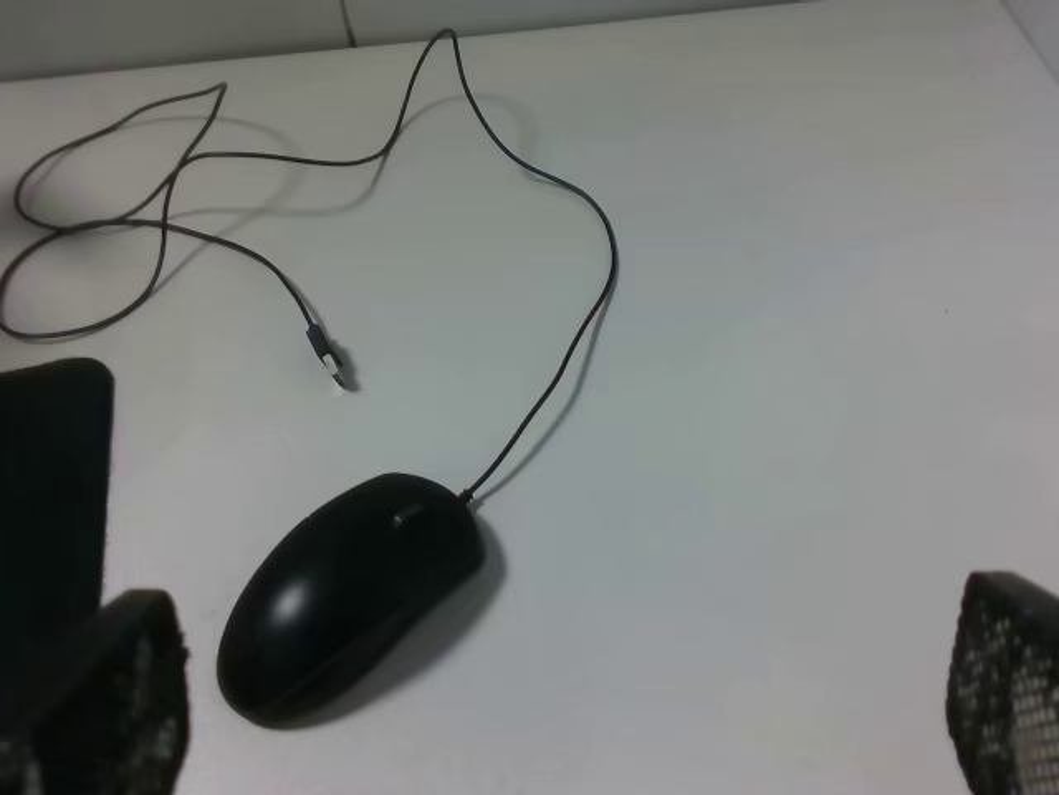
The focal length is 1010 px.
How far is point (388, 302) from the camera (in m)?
0.511
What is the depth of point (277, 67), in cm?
64.0
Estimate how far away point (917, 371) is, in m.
0.470
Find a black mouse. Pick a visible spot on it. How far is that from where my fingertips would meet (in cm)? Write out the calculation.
Where the fingertips would meet: at (554, 650), depth ≈ 12.0 cm
Black mouse: at (356, 595), depth ≈ 36.8 cm
Forward = object depth - fingertip depth = 36.8 - 12.0 = 24.8 cm
Right of the fingertips ≈ -6.7 cm
Down from the fingertips ≈ 4.2 cm
Distance = sqrt(forward^2 + right^2 + down^2) = sqrt(24.8^2 + (-6.7)^2 + 4.2^2) = 26.0 cm
